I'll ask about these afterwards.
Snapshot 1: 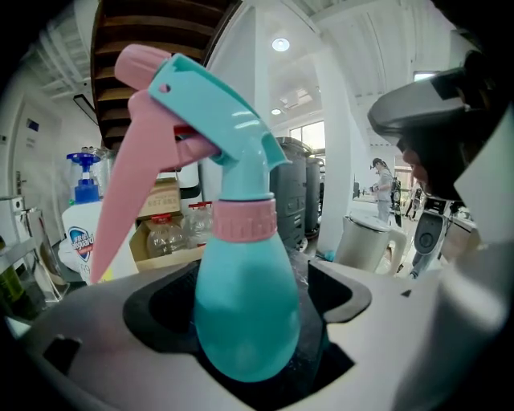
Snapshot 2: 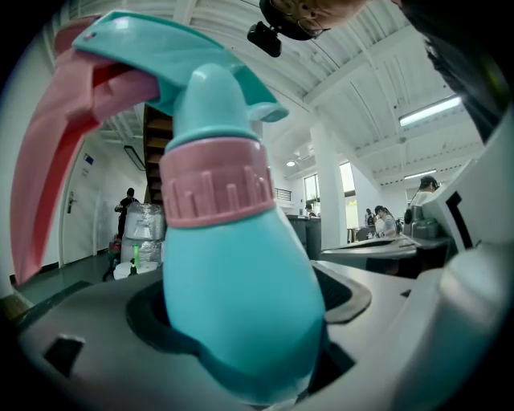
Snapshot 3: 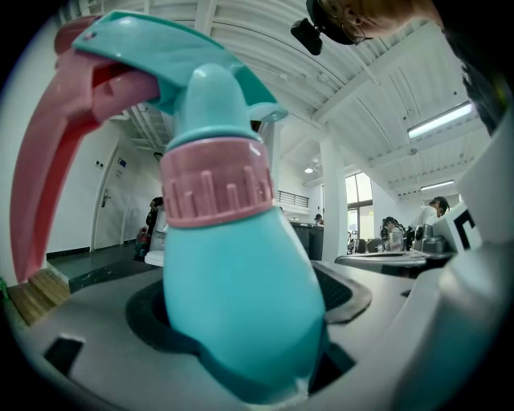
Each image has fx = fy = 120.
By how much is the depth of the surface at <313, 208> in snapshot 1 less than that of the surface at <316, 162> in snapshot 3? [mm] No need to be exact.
5216 millimetres
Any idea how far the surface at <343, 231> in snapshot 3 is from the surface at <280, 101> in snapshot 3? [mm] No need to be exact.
around 1793 millimetres
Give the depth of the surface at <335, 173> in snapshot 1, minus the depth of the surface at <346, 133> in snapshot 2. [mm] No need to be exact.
-961 millimetres
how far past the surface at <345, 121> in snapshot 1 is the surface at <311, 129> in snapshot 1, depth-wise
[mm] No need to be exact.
around 5051 millimetres
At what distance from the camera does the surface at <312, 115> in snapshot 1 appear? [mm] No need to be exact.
around 5217 millimetres
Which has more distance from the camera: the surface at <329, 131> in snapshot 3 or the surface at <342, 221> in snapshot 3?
the surface at <329, 131> in snapshot 3
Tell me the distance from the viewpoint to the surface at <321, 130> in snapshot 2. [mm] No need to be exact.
around 1398 millimetres
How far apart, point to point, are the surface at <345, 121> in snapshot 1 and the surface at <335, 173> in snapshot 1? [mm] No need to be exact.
around 493 millimetres
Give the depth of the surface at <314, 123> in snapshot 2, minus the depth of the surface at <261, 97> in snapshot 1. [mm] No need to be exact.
979 millimetres
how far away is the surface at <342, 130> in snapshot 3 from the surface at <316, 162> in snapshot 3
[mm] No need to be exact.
around 5449 millimetres
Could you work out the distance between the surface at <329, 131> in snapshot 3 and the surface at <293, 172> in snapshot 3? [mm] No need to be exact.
around 5993 millimetres
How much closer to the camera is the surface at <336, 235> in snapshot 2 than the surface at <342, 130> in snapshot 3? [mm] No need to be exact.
506 millimetres
